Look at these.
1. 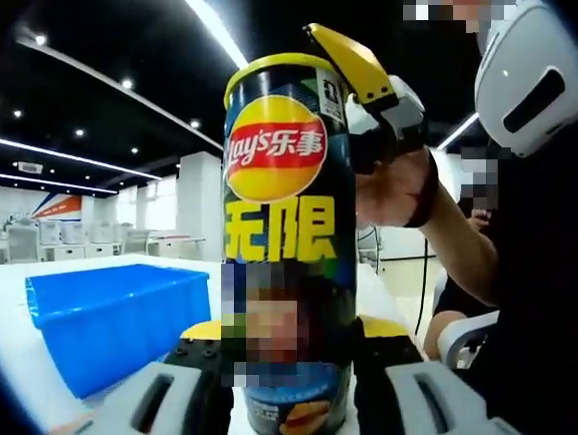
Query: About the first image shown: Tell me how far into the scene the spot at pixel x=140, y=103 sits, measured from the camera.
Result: 234.0 cm
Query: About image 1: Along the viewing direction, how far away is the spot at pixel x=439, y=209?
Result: 19.6 cm
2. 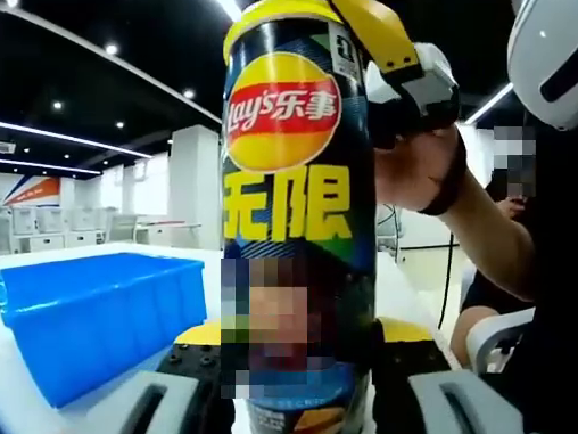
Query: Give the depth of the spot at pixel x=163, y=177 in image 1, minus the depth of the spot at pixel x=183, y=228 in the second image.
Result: 175.2 cm
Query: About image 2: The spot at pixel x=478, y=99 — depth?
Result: 298.4 cm
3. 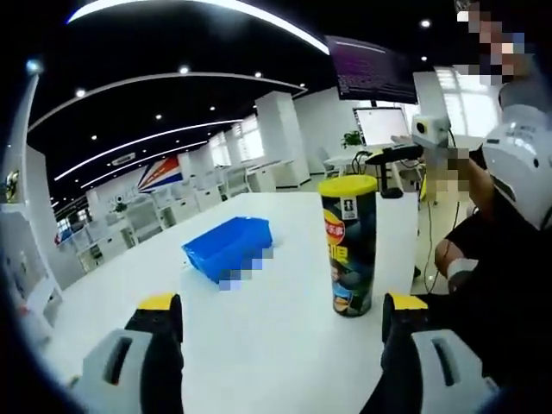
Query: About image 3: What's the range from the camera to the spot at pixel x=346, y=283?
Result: 22.1 cm
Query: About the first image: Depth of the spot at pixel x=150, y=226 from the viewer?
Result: 493.1 cm
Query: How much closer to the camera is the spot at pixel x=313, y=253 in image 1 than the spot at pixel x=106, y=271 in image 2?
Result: 18.8 cm
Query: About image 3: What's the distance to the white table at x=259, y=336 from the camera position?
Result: 24.7 cm
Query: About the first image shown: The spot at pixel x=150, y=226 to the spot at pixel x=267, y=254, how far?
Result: 619.2 cm
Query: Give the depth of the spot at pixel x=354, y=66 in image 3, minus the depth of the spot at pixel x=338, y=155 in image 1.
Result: 54.7 cm
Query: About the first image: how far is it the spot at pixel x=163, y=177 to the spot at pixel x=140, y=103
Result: 303.1 cm
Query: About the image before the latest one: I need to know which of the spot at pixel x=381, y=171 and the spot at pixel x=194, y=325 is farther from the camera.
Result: the spot at pixel x=194, y=325
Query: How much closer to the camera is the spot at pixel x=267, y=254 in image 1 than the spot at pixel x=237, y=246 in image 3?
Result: 39.7 cm
